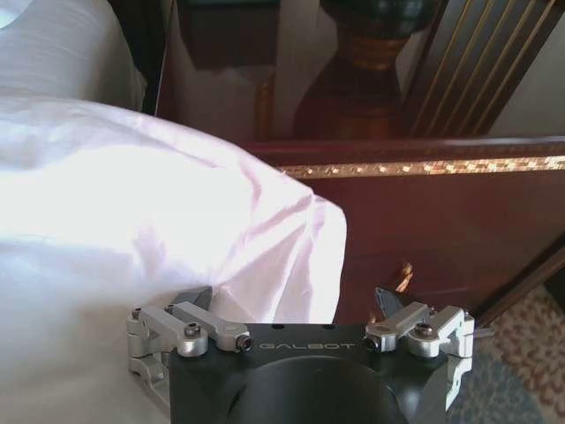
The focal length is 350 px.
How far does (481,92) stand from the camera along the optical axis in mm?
360

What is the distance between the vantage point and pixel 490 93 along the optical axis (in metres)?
0.363
